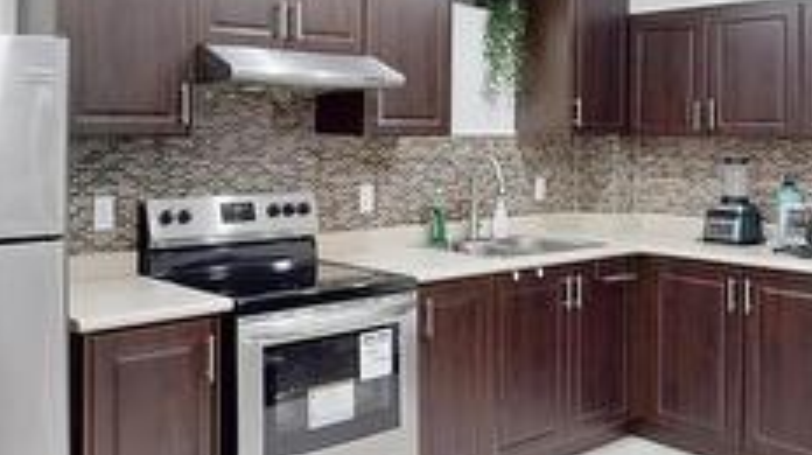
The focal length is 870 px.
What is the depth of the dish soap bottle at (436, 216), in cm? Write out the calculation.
Edges: (437, 191), (437, 247)
Actual span ≈ 27.2 cm
Span in the image = 247 - 191 = 56 px
Depth = focal length · actual span / span in the image = 870 · 27.2 / 56 = 422.6 cm
